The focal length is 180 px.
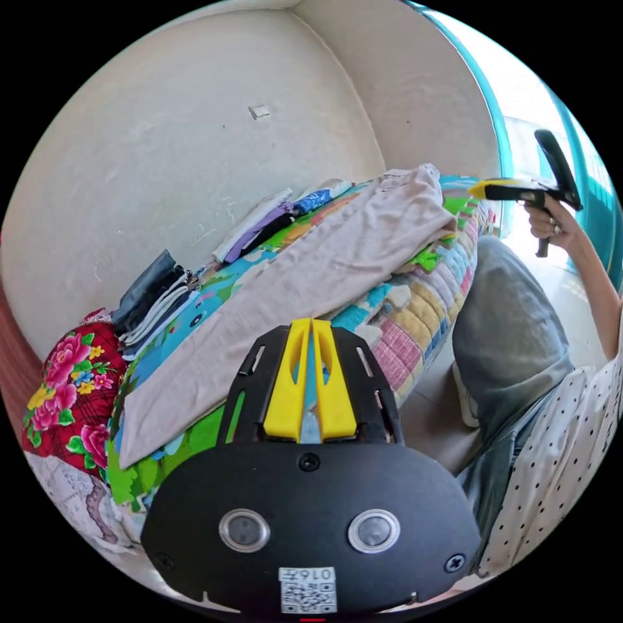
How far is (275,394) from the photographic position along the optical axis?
7.3 centimetres

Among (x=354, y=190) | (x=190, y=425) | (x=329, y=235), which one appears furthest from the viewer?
(x=354, y=190)

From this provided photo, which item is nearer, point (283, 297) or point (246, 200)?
point (283, 297)

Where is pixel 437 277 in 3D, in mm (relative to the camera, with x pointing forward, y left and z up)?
(274, -215, 72)

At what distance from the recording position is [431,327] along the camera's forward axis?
0.259m

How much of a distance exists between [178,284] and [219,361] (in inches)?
20.96

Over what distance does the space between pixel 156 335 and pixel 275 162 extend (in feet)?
4.150

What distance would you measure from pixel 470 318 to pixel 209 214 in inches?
52.83

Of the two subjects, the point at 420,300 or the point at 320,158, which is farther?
the point at 320,158

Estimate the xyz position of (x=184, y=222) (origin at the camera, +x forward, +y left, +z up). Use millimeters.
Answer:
(847, 776, 575)

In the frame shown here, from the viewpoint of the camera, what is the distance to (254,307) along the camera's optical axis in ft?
1.256

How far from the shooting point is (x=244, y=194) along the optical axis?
3.207 feet

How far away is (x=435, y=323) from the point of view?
263 millimetres

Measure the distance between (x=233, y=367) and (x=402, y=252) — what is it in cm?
35.7

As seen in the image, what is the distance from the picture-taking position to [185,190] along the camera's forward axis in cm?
76.3

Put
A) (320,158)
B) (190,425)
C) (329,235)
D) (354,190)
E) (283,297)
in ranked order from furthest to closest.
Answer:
(320,158)
(354,190)
(329,235)
(283,297)
(190,425)

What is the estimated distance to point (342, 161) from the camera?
1222 mm

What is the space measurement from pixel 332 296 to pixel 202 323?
36.3 cm

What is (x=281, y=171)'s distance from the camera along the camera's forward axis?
3.371ft

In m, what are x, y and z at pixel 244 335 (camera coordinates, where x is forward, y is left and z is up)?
(0.333, 0.132, -0.032)

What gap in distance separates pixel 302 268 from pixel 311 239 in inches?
5.65

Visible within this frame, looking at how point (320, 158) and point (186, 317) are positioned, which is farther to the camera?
point (320, 158)

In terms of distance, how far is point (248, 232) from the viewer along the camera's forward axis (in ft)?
2.540
